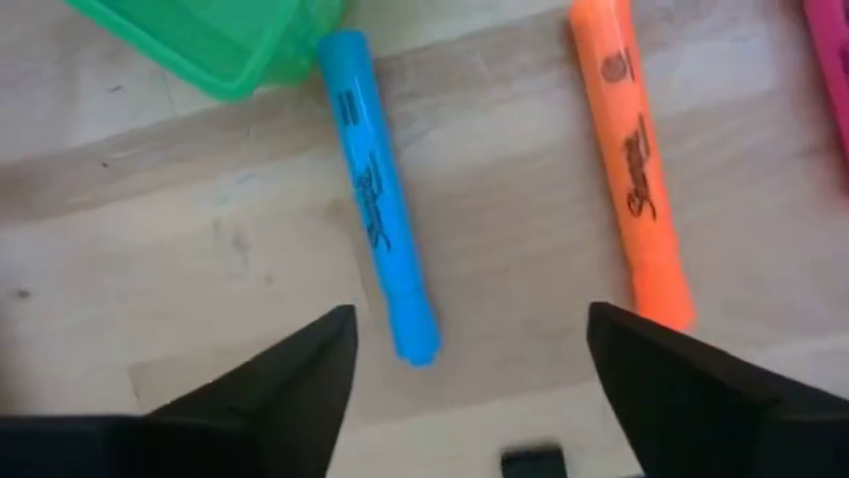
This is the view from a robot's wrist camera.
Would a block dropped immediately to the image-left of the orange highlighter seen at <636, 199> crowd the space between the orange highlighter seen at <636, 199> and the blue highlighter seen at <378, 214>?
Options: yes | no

yes

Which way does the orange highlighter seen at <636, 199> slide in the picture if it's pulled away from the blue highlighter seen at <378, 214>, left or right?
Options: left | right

right

